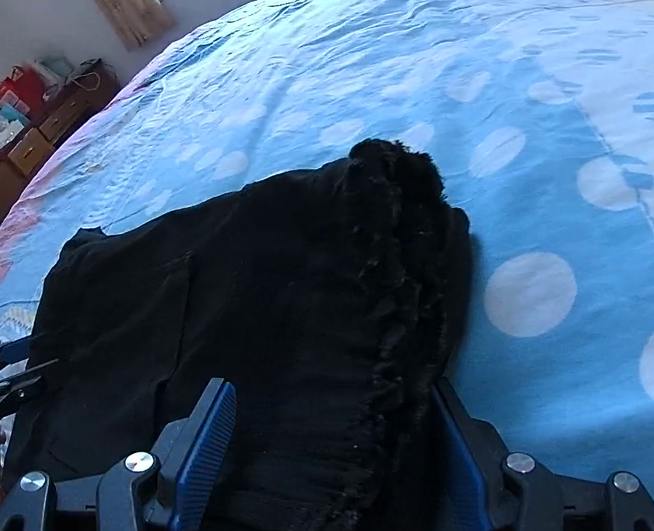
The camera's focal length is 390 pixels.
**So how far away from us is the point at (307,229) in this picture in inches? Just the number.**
5.0

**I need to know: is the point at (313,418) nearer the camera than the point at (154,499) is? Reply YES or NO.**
NO

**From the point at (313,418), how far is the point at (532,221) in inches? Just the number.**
3.8

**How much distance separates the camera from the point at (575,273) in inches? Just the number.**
4.0

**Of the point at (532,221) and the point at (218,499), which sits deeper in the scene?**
point at (532,221)

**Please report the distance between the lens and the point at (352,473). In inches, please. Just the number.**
3.3

